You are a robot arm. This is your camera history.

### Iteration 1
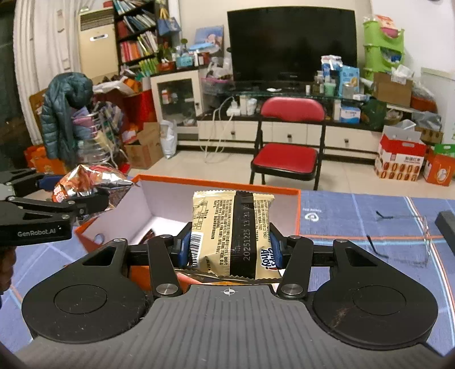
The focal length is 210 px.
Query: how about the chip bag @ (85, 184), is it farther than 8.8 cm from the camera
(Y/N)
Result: Y
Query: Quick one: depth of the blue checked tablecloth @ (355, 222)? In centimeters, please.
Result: 35.4 cm
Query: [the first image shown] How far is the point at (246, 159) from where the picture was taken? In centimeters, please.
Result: 153.1 cm
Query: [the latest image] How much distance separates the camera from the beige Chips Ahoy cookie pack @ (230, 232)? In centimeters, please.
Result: 11.8 cm

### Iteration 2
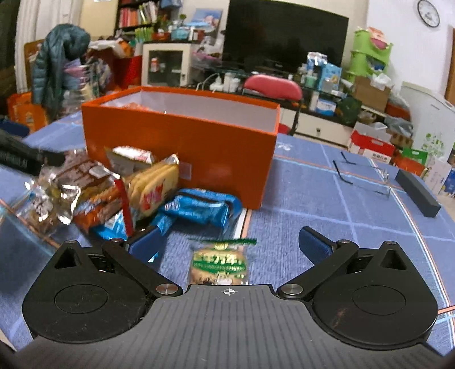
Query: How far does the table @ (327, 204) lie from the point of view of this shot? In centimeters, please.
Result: 29.8 cm
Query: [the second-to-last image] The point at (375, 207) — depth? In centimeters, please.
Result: 37.7 cm
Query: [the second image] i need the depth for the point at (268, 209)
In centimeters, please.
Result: 27.2 cm
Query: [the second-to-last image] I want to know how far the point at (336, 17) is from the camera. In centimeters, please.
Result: 109.1 cm
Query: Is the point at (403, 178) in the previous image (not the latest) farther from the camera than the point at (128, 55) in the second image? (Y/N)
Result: N
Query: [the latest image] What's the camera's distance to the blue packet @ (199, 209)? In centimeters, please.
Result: 20.7 cm
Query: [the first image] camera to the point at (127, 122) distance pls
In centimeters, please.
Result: 160.0 cm
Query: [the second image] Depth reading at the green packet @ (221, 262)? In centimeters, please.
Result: 17.0 cm
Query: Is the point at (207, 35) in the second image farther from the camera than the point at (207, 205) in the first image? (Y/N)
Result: Y
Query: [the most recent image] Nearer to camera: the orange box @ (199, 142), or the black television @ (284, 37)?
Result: the orange box
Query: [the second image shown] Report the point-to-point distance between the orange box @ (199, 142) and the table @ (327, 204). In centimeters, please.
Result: 20.8 cm
